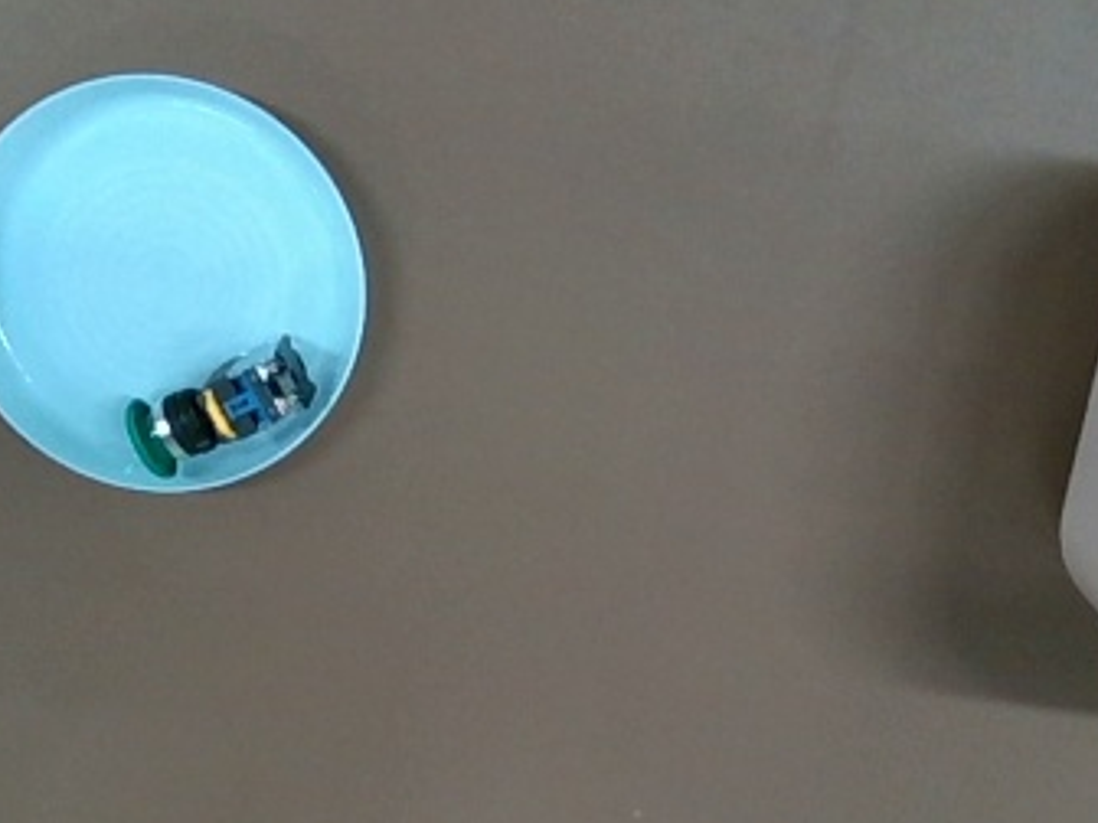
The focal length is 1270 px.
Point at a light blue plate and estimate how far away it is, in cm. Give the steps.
Location: (145, 226)
Opposite edges: (156, 76), (156, 491)
Size in the image = 491 - 76 = 415 px
True size ~ 18.5 cm
Depth = focal length * true size / size in the image = 1270 * 18.5 / 415 = 56.6 cm
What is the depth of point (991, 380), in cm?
57.7
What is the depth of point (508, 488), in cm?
59.5
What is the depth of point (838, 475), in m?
0.59
